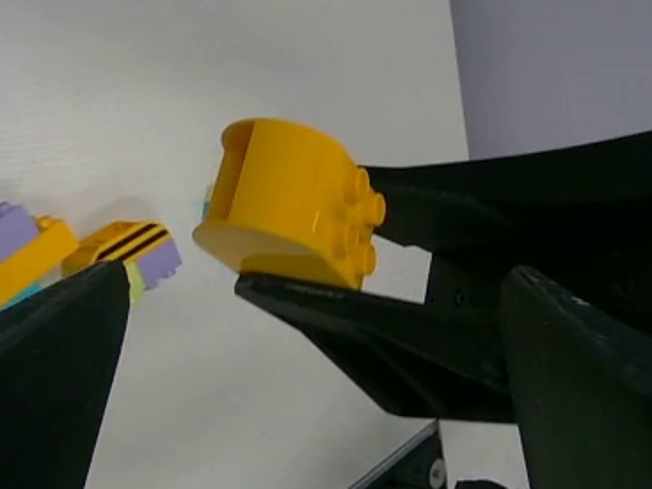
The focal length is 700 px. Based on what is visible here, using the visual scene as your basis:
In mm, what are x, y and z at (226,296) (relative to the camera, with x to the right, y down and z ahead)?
(-73, 37, 519)

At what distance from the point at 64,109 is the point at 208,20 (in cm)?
13.7

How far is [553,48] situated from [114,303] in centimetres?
71.6

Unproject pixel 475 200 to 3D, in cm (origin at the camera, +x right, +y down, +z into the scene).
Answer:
(4.5, -1.4, 21.0)

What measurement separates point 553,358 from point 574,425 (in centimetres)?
1.3

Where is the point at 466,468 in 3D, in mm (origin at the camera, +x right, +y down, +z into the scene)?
(156, 247, 783)

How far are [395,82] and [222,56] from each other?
226 mm

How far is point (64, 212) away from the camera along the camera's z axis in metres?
0.420

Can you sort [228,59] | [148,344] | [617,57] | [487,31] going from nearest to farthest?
[148,344], [228,59], [617,57], [487,31]

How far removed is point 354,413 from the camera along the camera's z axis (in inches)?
24.99

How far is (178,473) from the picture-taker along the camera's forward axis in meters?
0.489

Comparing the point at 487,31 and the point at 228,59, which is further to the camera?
the point at 487,31

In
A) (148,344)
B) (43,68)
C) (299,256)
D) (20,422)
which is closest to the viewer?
(20,422)

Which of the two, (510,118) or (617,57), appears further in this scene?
(510,118)

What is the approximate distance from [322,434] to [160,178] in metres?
0.268

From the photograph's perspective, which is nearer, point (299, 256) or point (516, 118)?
point (299, 256)

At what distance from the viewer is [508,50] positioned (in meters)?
0.785

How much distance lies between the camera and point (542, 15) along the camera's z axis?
751 millimetres

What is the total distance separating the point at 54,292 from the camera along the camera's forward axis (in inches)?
4.81

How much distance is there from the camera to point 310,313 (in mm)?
205

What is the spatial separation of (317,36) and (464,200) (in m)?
0.421

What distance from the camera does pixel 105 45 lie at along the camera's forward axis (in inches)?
17.26

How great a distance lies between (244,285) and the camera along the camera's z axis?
0.677 feet
